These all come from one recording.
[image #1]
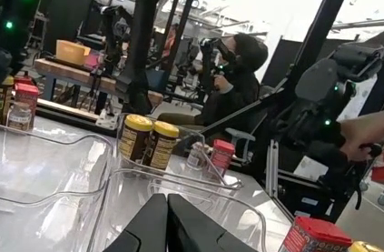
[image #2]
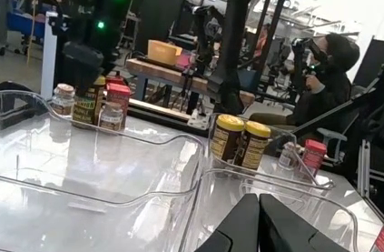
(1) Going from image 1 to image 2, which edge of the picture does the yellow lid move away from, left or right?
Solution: left
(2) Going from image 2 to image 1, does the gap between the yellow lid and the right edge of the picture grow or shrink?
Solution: grow
